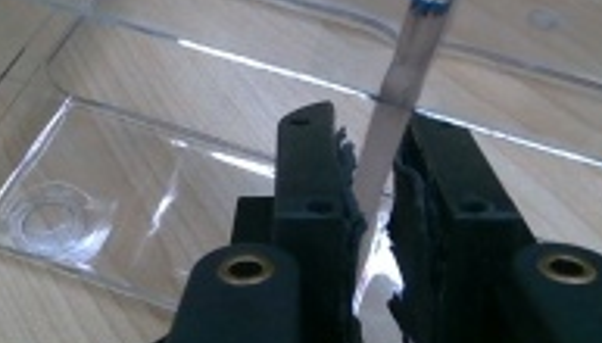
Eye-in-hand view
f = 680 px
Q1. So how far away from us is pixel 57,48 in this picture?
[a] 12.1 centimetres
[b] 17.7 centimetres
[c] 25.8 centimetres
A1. [b]

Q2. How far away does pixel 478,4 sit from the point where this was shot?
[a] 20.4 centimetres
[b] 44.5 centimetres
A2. [a]

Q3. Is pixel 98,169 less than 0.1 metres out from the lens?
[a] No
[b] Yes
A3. [a]

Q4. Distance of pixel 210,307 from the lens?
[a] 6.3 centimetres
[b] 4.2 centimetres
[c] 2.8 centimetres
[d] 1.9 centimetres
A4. [a]

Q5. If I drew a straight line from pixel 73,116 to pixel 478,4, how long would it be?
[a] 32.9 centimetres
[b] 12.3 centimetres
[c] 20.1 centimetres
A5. [b]

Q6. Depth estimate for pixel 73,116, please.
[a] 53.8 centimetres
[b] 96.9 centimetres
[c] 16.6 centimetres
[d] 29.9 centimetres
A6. [c]

